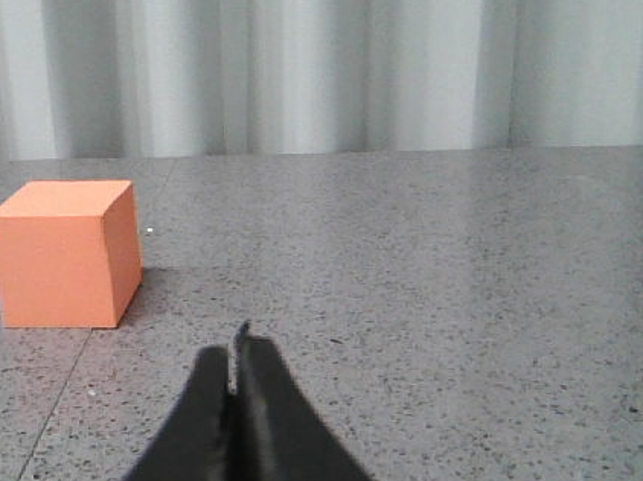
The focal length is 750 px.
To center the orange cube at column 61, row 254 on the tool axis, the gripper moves 8.7 cm left and 9.2 cm down.
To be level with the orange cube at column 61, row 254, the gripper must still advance 24.6 cm.
